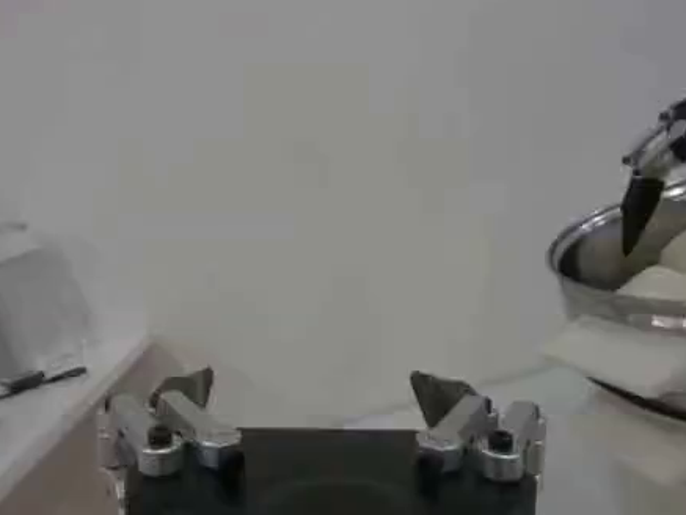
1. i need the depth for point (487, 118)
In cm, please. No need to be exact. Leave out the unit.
63
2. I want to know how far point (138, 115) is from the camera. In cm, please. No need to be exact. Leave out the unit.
64
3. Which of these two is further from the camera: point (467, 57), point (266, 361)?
point (266, 361)
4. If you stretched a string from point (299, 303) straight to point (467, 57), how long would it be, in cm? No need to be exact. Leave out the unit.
37
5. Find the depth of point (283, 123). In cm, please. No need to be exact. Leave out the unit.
64
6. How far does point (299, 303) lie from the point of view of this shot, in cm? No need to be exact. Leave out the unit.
69
